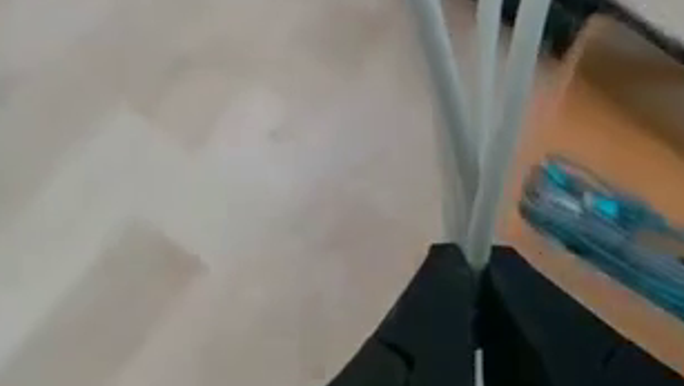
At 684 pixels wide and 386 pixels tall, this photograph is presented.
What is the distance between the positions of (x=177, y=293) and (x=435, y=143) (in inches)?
7.56

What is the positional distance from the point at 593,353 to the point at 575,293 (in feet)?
1.229

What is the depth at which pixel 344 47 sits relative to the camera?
49.3 cm

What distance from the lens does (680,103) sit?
51.1 cm

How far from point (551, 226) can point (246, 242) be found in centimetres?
19.4

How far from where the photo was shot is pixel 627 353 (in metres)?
0.071

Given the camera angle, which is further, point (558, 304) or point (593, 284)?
point (593, 284)

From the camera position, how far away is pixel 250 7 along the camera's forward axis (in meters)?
0.486

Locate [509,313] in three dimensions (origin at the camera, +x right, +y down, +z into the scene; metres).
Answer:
(0.019, 0.014, 0.082)

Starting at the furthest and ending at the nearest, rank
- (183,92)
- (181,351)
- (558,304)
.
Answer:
(183,92), (181,351), (558,304)

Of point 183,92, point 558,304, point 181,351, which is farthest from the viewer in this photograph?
point 183,92

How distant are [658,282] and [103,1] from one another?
0.402m

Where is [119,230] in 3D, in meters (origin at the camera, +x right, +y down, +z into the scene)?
(-0.120, 0.020, 0.405)

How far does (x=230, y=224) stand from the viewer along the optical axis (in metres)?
0.423

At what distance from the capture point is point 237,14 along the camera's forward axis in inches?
18.94

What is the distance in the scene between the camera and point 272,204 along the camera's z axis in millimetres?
435

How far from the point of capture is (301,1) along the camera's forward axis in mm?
500

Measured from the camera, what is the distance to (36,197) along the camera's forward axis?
40.1 centimetres

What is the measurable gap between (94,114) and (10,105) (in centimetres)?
4.4

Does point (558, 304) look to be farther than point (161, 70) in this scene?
No

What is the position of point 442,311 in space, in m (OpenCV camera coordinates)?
(0.012, 0.013, 0.083)

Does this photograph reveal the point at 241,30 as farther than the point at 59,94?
Yes

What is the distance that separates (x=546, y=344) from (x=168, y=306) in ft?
1.129
